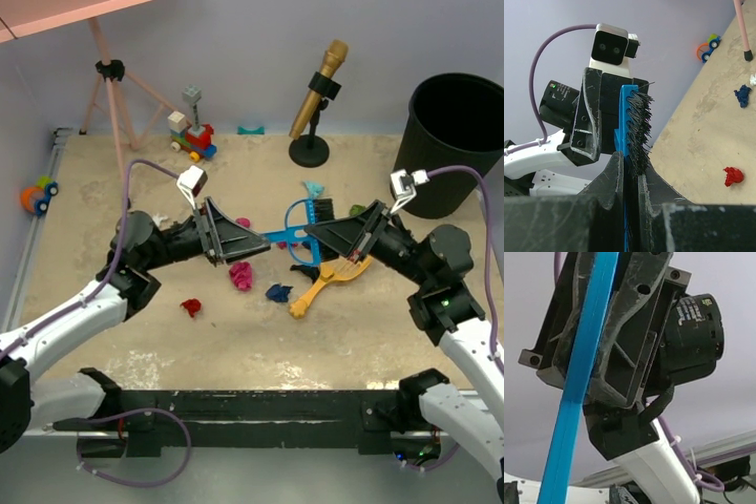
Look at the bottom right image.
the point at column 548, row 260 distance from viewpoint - 676 mm
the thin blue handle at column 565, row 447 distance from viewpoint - 133 mm
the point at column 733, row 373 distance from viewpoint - 809 mm
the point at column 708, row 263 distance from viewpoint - 717 mm
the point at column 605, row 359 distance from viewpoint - 230 mm
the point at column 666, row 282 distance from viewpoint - 286 mm
